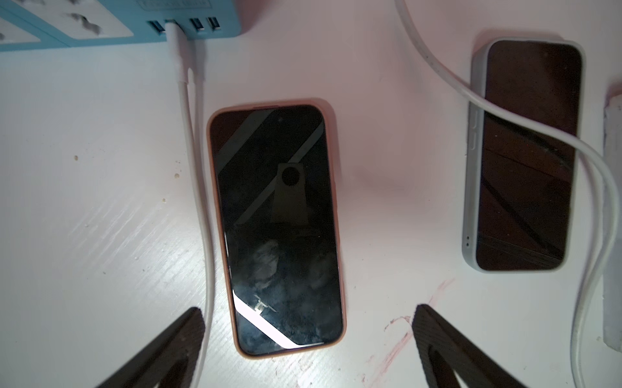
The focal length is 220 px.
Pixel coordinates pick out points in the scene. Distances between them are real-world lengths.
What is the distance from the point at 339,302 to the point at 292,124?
11.1 centimetres

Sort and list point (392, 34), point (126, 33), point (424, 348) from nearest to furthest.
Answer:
point (424, 348)
point (126, 33)
point (392, 34)

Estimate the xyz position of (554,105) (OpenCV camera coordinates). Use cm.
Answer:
(16.8, -5.6, 14.9)

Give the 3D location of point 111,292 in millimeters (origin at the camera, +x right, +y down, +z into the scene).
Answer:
(-127, 60, 140)

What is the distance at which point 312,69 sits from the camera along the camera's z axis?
0.144m

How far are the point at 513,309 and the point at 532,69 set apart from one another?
16.3cm

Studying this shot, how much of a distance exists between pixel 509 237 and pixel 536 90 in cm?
9.6

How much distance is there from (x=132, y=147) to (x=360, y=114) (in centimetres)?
14.8

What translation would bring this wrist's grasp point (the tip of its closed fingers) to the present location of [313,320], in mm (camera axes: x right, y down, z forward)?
(3, 28, 46)

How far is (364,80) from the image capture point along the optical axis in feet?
0.482

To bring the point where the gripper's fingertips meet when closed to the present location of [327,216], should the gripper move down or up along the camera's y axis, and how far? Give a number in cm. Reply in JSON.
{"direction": "up", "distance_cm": 3.6}

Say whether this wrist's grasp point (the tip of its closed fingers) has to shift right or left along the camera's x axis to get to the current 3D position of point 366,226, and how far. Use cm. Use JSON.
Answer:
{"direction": "right", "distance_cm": 4.0}

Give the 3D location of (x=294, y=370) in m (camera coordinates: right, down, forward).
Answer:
(-0.010, 0.117, 0.152)

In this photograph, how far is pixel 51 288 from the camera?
0.137 m

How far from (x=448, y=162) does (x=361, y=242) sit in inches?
3.23

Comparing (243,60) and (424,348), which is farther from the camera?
(243,60)

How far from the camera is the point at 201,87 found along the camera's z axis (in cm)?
13.8

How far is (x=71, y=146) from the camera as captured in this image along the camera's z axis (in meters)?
0.133

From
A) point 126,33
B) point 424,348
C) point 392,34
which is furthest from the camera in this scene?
point 392,34

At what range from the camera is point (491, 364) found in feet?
0.206

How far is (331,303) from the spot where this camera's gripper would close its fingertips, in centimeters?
5.2

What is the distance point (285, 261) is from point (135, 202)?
0.102 metres

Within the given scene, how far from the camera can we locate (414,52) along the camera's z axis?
149 millimetres

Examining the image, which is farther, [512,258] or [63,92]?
[512,258]

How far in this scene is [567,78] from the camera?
0.488ft

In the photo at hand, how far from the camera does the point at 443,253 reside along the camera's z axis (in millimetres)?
158

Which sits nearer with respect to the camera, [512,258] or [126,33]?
[126,33]
